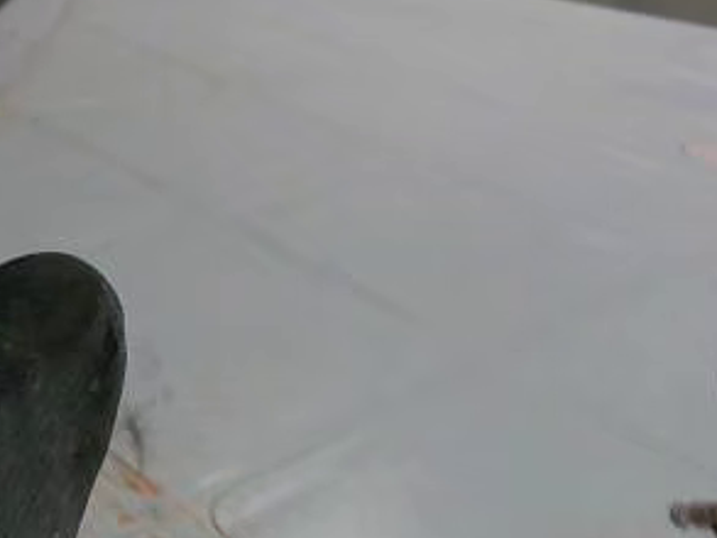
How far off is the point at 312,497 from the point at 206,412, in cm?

3.9cm

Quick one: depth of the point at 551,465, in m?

0.263m

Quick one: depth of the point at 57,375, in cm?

8.3cm

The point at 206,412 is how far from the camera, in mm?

257mm

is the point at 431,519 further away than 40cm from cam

no

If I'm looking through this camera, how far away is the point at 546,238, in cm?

39.4cm

